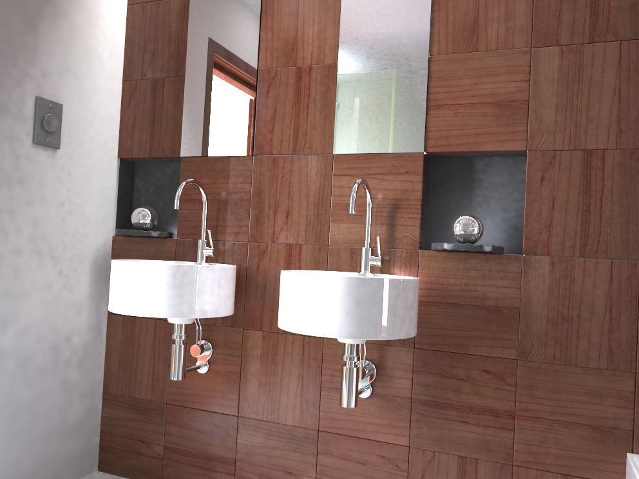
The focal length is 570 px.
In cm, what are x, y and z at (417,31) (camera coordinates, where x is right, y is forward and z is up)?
(32, 189, 69)

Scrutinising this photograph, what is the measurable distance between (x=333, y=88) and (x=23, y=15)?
1.06m

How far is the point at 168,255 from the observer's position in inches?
87.5

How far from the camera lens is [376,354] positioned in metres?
1.89

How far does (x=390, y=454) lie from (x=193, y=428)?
76cm

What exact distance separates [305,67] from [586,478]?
159 cm

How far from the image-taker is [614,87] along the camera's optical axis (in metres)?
1.66

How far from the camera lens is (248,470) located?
2.05 meters

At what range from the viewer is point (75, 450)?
7.19ft

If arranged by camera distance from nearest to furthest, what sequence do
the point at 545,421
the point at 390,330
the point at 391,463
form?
the point at 390,330 < the point at 545,421 < the point at 391,463

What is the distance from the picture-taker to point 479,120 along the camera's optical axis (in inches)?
71.0

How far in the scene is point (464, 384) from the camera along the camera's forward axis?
1782mm

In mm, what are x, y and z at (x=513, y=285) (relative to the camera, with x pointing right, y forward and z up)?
(590, 1741, -140)

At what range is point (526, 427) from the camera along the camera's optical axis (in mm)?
1708

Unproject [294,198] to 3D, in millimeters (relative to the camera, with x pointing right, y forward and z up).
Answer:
(-88, 2030, 145)

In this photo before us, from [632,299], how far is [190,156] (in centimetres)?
158

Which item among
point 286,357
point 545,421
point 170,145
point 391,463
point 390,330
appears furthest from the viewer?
point 170,145

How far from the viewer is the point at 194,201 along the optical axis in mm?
2187

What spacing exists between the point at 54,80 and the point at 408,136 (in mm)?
1265

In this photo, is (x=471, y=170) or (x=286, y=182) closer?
(x=471, y=170)

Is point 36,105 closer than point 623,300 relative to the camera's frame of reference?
No

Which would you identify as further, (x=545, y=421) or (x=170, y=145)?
(x=170, y=145)

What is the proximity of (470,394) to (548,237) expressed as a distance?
54 centimetres
